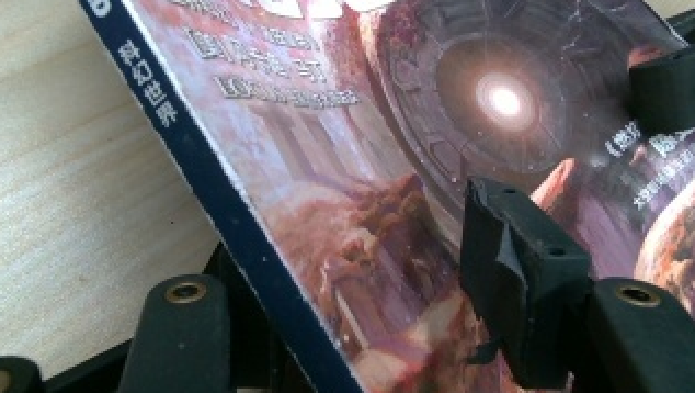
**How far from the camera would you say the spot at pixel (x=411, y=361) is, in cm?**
about 8.5cm

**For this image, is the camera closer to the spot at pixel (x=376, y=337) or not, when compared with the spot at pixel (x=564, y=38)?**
yes

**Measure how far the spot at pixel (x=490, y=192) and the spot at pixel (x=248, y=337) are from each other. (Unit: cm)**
about 5.2cm

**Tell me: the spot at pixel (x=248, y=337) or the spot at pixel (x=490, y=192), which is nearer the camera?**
the spot at pixel (x=248, y=337)

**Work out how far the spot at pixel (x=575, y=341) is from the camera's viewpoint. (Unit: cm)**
about 7.1cm

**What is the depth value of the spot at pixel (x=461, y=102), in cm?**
about 13.7cm

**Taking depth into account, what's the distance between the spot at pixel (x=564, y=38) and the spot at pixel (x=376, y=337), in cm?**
about 12.9cm

